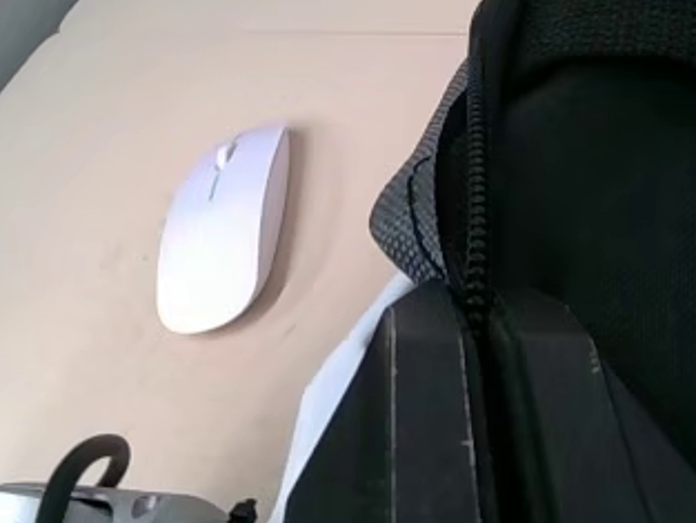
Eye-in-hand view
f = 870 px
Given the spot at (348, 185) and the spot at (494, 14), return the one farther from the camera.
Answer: The more distant is the spot at (348, 185).
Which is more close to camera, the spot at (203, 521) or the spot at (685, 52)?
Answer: The spot at (685, 52) is nearer.
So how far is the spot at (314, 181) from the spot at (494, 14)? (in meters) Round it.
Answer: Somewhere around 0.24 metres.
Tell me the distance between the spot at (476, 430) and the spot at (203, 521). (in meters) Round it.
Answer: About 0.15 metres.
